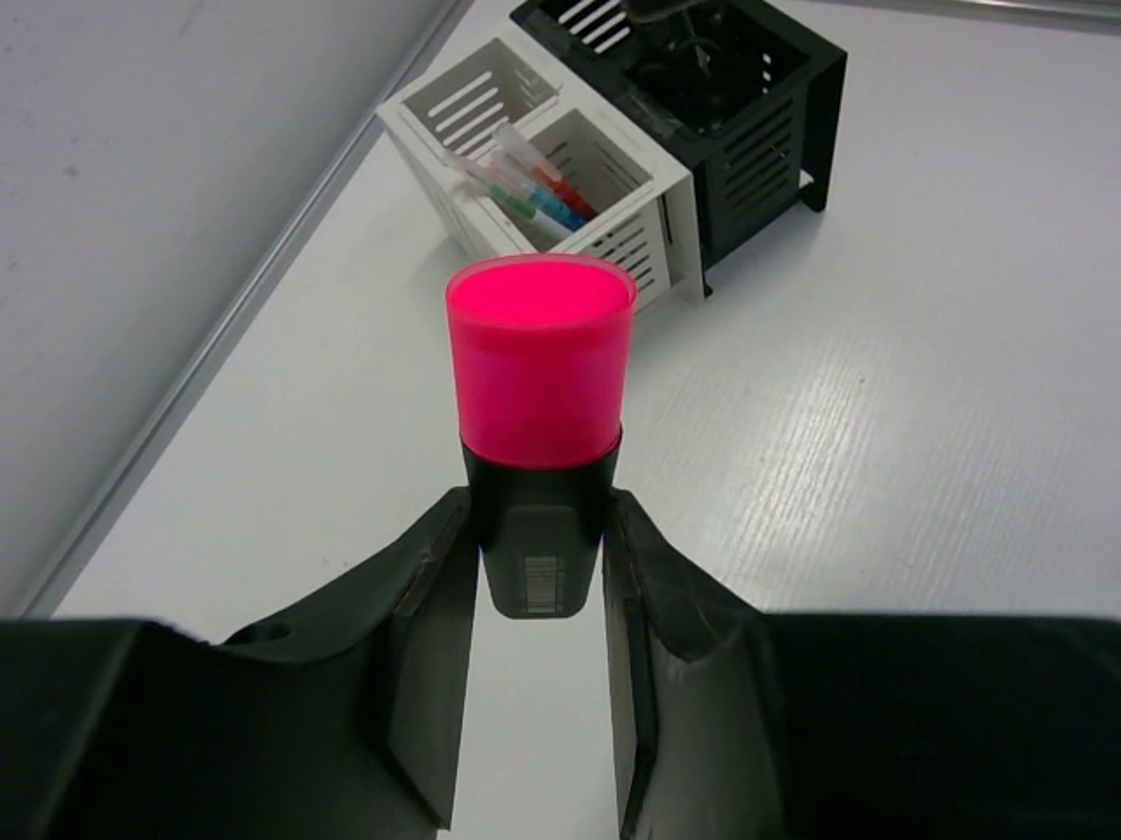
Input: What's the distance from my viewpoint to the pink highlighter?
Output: 8.7 centimeters
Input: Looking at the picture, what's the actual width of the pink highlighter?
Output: 2.5 centimeters
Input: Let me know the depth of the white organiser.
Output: 45.6 centimeters
